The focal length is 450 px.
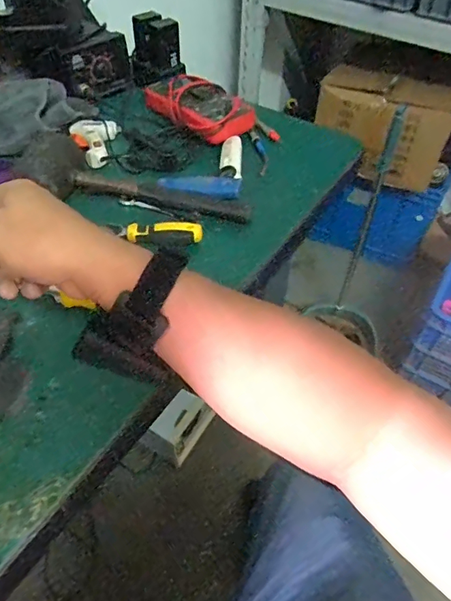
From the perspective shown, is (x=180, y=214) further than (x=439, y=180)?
No

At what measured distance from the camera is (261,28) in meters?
1.449

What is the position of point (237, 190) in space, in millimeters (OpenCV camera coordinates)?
(15, -138, 570)

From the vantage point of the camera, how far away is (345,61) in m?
1.596

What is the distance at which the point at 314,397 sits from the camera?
285 mm

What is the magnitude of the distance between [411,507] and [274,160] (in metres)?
0.566

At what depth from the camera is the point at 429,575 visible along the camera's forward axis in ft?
0.836

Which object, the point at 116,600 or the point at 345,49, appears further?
the point at 345,49

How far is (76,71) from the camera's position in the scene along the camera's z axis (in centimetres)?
71.5

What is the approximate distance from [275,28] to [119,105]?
1.228 m

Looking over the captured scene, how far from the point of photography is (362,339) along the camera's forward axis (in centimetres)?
149.8

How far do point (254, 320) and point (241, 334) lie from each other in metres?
0.012

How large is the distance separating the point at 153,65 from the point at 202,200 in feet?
1.145

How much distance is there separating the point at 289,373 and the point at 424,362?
3.514ft

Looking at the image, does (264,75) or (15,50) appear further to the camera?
(264,75)

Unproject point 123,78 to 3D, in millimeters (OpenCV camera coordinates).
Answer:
(-168, -368, 751)

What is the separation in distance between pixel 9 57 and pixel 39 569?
733mm

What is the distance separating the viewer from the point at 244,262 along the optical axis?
0.574 meters

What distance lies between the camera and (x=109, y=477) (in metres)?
0.591

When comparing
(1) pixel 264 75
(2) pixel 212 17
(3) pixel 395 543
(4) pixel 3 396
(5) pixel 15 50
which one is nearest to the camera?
(3) pixel 395 543

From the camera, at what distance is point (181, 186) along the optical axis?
57.2cm

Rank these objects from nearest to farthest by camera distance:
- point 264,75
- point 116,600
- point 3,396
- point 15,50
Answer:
point 3,396 < point 116,600 < point 15,50 < point 264,75

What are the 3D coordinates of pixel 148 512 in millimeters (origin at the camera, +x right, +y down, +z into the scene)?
(-100, 275, 587)
